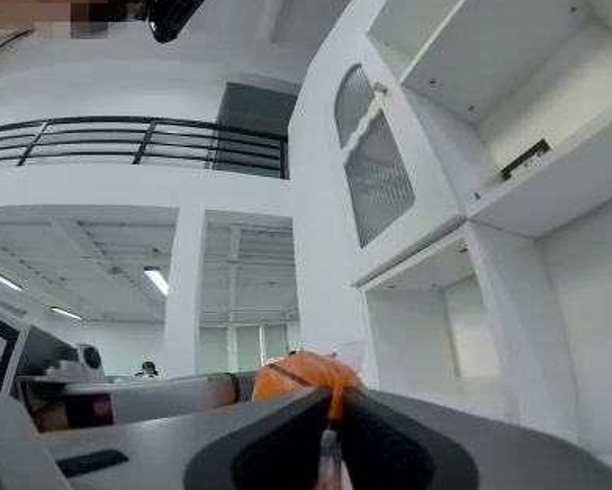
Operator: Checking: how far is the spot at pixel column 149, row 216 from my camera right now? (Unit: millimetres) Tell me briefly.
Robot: The spot at pixel column 149, row 216 appears at a camera distance of 1959 millimetres.
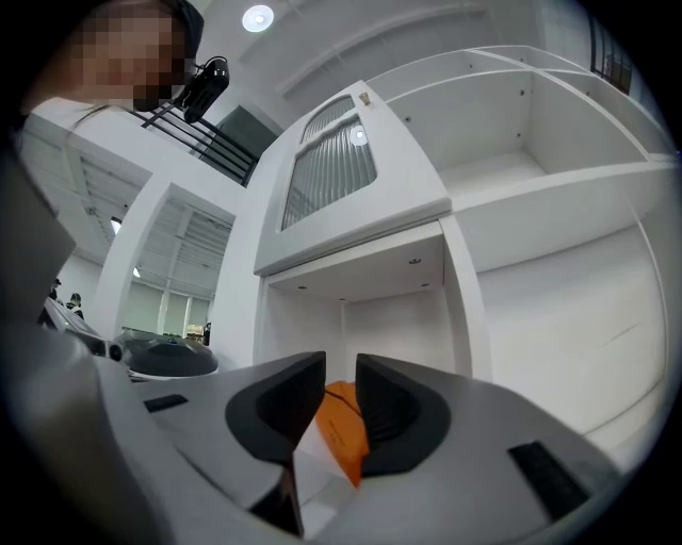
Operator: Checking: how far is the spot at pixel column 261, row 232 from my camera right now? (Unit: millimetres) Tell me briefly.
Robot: The spot at pixel column 261, row 232 appears at a camera distance of 283 millimetres.
